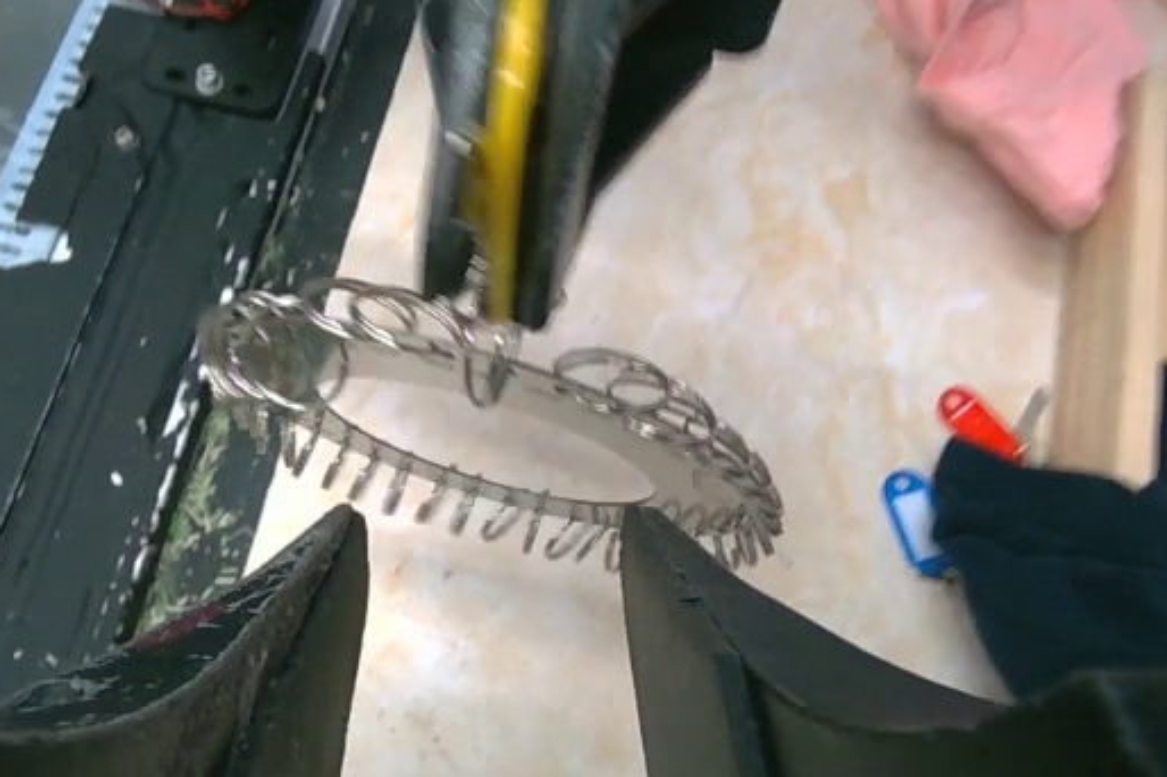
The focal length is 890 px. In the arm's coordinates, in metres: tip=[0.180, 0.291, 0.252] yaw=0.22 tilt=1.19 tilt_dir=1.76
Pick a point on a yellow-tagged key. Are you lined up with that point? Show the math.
Yellow-tagged key: at (500, 157)
Going straight down, the gripper lands at: (456, 630)
Error right in the image ≈ -0.005 m (measured parallel to the ground, though from here the point appears right of the landing spot)
Error up in the image ≈ 0.027 m
Image right, in the arm's axes = (cos(yaw), sin(yaw)) = (cos(0.22), sin(0.22)) = (0.976, 0.218)
Image up, in the arm's axes = (-sin(yaw), cos(yaw)) = (-0.218, 0.976)
Move = error right × image right + error up × image up = -0.005 × (0.976, 0.218) + 0.027 × (-0.218, 0.976) = (-0.011, 0.025) m
New position = tip + move = (0.180, 0.291) + (-0.011, 0.025) = (0.169, 0.316) m
Distance to move = √((-0.011)² + 0.025²) = 0.027 m
Lined up (within 0.02 m)? 0.027 ≥ 0.02, so no
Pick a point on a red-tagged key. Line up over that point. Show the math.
Red-tagged key: at (972, 421)
Going straight down, the gripper lands at: (456, 630)
Error right in the image ≈ 0.243 m
Error up in the image ≈ 0.099 m
Image right, in the arm's axes = (cos(yaw), sin(yaw)) = (cos(0.22), sin(0.22)) = (0.976, 0.218)
Image up, in the arm's axes = (-sin(yaw), cos(yaw)) = (-0.218, 0.976)
Move = error right × image right + error up × image up = 0.243 × (0.976, 0.218) + 0.099 × (-0.218, 0.976) = (0.216, 0.150) m
New position = tip + move = (0.180, 0.291) + (0.216, 0.150) = (0.396, 0.441) m
Distance to move = √(0.216² + 0.150²) = 0.263 m
Lined up before moving (within 0.02 m)? 0.263 ≥ 0.02, so no
